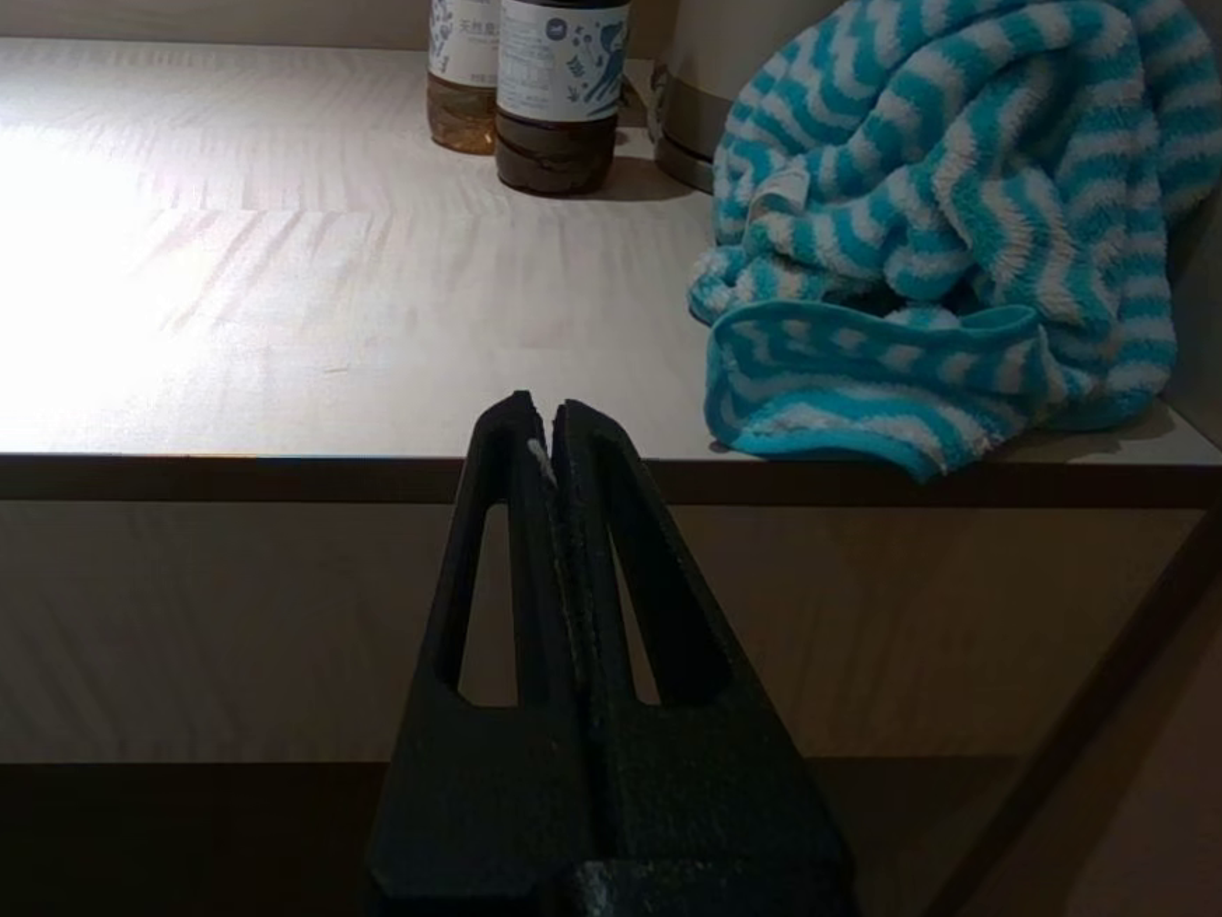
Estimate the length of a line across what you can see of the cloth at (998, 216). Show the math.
True span ≈ 18.2 cm
Edge pixels: (715, 173), (1166, 243)
Span in pixels = sqrt((1166 - 715)^2 + (243 - 173)^2) = 456 px
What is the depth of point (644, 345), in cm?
35.5
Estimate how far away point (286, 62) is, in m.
0.658
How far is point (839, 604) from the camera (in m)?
0.344
